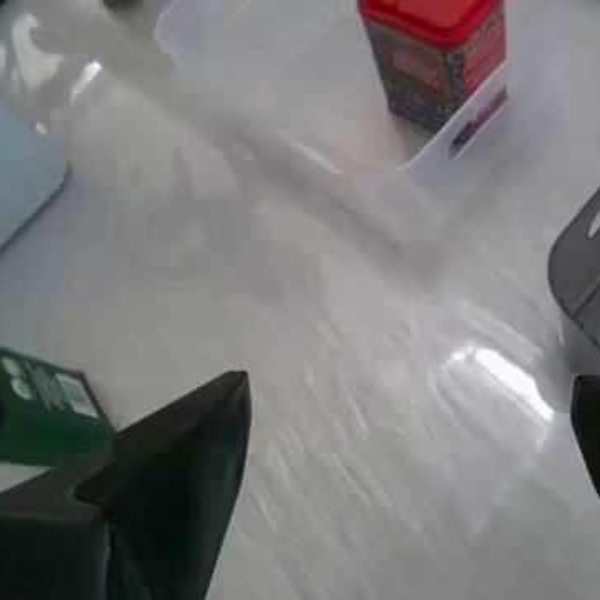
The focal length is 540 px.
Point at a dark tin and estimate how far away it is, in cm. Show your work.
Pixel: (7, 400)
Edge pixels: (8, 462), (20, 354)
Span in the image = sqrt((20 - 8)^2 + (462 - 354)^2) = 109 px
Real span ≈ 5.5 cm
Depth = focal length * real span / span in the image = 540 * 5.5 / 109 = 27.2 cm
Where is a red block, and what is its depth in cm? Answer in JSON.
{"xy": [432, 60], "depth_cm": 26.3}
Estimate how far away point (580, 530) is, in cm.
23.5
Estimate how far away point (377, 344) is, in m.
0.292
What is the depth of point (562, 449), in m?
0.249
